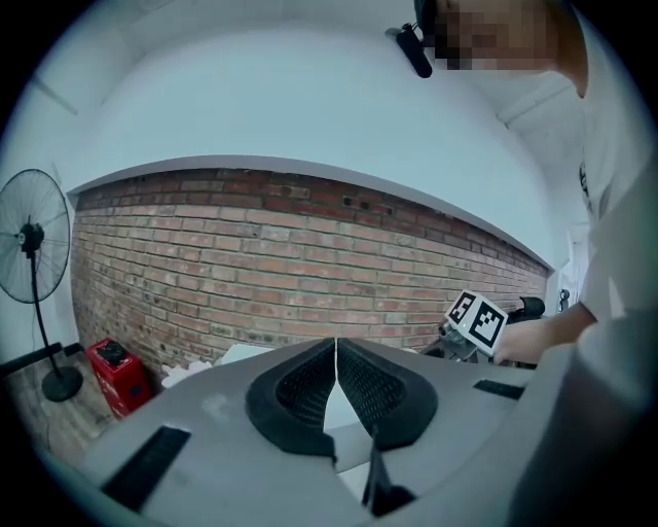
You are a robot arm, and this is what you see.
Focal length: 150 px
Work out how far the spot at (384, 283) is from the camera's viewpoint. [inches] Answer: 24 inches
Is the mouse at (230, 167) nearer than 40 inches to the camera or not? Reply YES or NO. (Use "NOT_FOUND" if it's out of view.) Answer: NOT_FOUND
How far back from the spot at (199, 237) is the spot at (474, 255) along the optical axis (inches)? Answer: 8 inches
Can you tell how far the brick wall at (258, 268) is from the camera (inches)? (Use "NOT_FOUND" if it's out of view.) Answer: 21 inches
